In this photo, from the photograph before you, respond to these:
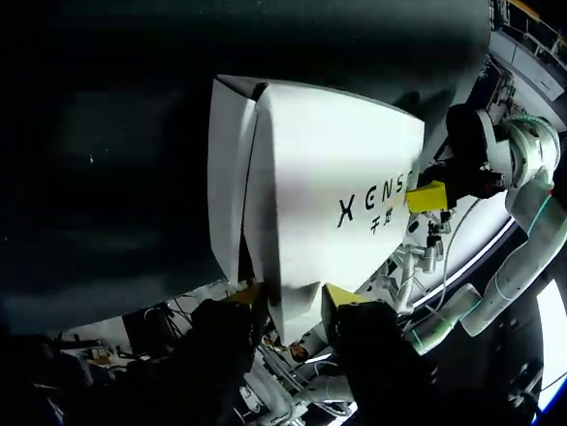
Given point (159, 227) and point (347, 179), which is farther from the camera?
point (159, 227)

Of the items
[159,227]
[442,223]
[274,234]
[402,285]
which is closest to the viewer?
[274,234]

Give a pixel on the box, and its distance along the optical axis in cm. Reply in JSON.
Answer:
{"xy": [323, 177], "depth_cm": 7.9}

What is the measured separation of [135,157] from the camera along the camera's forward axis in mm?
83

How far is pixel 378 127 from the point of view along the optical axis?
0.098 m

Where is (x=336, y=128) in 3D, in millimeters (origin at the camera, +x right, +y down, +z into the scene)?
(21, -34, 76)

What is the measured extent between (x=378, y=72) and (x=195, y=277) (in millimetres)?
268

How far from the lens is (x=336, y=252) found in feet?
0.356

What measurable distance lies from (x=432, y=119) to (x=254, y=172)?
0.404m

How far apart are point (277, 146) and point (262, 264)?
0.061 metres

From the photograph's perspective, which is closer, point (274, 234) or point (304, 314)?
point (274, 234)

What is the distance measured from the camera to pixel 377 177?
0.374 feet

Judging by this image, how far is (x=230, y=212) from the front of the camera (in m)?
0.097

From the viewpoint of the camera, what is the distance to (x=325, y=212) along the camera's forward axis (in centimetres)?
8.8

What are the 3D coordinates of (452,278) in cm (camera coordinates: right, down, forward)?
(404.1, 162.9, 351.0)

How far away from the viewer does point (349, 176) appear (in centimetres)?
9.1

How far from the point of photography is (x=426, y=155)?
43.8 centimetres

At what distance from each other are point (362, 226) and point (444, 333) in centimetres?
65.1
